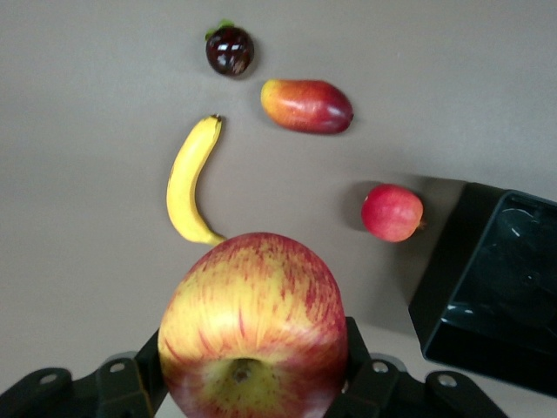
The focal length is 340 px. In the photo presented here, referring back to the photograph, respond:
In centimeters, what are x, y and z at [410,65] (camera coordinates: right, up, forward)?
(17.2, 19.6, 44.7)

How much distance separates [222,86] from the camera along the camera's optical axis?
46.8cm

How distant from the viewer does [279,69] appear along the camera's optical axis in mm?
457

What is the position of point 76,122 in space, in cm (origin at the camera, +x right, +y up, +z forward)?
(-30.1, 13.2, 49.0)

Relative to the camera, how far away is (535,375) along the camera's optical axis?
0.47m

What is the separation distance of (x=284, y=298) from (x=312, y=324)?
0.041ft

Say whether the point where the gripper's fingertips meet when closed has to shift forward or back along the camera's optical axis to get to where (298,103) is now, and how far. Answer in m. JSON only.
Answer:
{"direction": "forward", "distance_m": 0.251}

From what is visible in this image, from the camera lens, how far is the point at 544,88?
446 millimetres

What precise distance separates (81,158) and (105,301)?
0.24 meters

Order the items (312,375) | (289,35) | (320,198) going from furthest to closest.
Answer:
1. (320,198)
2. (289,35)
3. (312,375)

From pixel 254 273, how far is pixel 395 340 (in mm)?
525

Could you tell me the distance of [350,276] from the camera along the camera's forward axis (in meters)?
0.53

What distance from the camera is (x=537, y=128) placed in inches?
18.05

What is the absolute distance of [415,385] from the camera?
10.9 cm

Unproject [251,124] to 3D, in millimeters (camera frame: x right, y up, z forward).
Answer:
(-43, 125, 479)

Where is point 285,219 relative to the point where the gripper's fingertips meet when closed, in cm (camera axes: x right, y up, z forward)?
(1.6, 5.1, 34.8)

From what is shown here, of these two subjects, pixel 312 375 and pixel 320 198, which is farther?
pixel 320 198

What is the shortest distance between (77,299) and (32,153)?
0.24 m

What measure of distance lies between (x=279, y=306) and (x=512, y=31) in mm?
512

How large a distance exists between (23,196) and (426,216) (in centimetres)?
62.2

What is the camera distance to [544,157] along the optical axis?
1.536 ft

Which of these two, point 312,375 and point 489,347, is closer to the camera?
point 312,375

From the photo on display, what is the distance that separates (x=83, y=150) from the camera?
0.50 m

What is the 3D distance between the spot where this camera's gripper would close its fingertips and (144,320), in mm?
480

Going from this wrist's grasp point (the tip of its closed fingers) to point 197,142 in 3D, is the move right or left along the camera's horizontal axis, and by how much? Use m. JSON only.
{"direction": "left", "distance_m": 0.102}

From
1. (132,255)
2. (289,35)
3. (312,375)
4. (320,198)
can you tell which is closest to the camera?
(312,375)

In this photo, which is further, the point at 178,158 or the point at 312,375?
the point at 178,158
